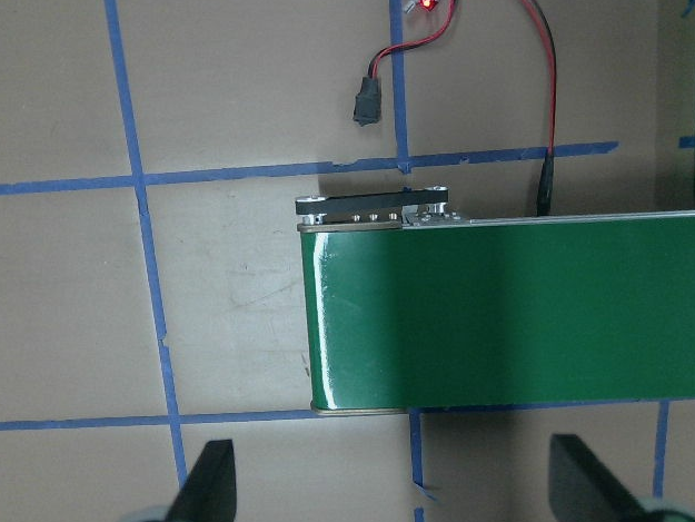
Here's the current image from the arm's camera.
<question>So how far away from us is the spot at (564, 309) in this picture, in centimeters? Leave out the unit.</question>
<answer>40.4</answer>
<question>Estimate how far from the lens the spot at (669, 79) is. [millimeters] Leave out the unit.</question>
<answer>433</answer>
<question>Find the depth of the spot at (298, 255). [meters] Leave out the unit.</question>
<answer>0.478</answer>
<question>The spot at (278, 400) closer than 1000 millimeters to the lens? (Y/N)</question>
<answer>Y</answer>
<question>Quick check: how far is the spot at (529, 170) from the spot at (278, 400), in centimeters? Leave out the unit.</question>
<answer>32.0</answer>
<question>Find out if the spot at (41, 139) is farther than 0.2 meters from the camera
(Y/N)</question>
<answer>Y</answer>
